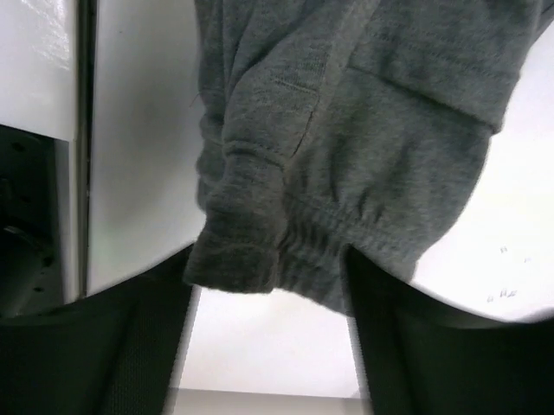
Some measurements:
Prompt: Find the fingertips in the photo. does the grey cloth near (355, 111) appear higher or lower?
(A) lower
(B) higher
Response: B

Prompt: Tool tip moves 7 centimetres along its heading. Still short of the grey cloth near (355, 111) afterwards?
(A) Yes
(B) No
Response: B

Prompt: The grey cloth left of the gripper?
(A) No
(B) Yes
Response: A

